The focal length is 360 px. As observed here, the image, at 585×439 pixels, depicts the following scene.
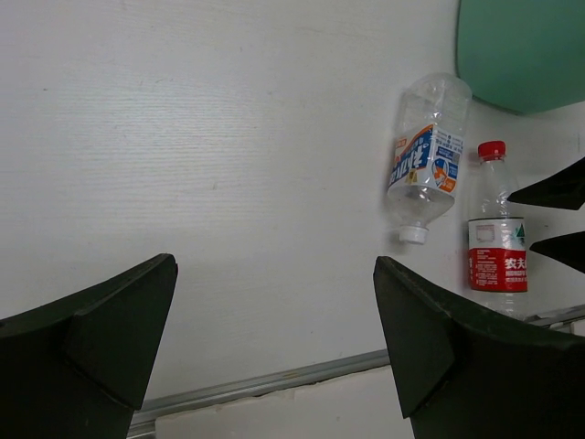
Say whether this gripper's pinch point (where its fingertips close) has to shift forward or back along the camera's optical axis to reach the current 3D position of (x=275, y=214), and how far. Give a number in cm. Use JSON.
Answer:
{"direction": "forward", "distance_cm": 23.9}

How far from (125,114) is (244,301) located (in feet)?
0.712

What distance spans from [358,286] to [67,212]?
0.312 meters

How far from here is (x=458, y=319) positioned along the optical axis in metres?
0.081

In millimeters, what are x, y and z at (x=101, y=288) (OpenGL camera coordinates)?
(-53, -19, -103)

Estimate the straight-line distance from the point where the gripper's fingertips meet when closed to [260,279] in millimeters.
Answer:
236

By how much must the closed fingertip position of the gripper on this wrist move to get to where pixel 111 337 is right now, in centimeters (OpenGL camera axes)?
(-4.2, -1.5, 5.2)

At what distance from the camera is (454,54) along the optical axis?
485mm

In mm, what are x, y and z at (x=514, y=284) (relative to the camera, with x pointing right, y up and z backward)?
(277, -75, -431)

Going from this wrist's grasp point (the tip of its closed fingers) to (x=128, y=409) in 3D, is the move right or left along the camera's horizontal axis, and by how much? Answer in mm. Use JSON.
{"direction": "left", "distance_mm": 42}

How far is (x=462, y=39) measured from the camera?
472 mm

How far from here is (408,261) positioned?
44.8 centimetres

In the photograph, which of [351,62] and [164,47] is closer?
[164,47]

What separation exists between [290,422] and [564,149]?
57.3 cm

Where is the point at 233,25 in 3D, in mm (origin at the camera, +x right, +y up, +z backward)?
(-55, 210, -378)

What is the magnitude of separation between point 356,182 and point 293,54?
0.161 metres

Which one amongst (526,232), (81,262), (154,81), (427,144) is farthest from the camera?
(526,232)

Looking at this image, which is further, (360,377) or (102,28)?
(360,377)

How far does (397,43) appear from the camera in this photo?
451 mm

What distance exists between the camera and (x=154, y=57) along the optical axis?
0.350m

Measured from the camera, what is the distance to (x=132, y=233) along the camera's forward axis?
338mm

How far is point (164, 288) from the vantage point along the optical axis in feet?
0.454

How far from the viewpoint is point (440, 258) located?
0.466 m

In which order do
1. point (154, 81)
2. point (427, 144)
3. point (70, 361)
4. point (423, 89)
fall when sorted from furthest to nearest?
point (423, 89) > point (427, 144) > point (154, 81) > point (70, 361)

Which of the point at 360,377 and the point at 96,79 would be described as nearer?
the point at 96,79

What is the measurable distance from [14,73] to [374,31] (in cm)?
38.4

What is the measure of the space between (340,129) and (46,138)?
11.72 inches
